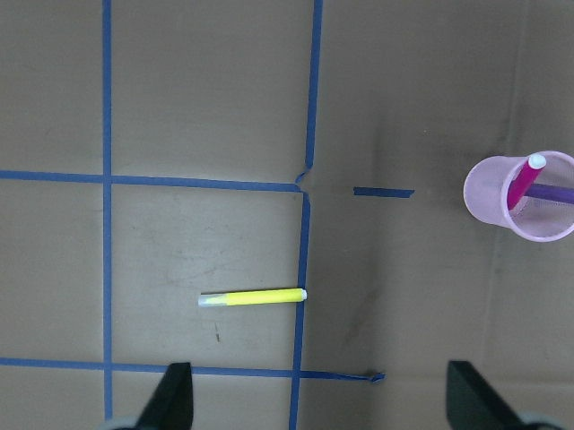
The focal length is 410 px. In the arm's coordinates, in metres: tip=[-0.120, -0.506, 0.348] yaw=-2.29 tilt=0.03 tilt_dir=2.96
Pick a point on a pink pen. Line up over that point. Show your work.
Pink pen: at (534, 165)
Spot straight below the gripper: (295, 226)
Gap right in the image ≈ 0.223 m
Gap up in the image ≈ 0.074 m
Image right, in the arm's axes = (cos(yaw), sin(yaw)) = (cos(-2.29), sin(-2.29)) = (-0.659, -0.752)
Image up, in the arm's axes = (-sin(yaw), cos(yaw)) = (0.752, -0.659)
Move = gap right * image right + gap up * image up = 0.223 * (-0.659, -0.752) + 0.074 * (0.752, -0.659) = (-0.091, -0.216) m
Target = tip + move = (-0.120, -0.506) + (-0.091, -0.216) = (-0.211, -0.722) m
Length of the move = sqrt((-0.091)^2 + (-0.216)^2) = 0.234 m
Lined up before the move (within 0.02 m)? 0.234 >= 0.02, so no
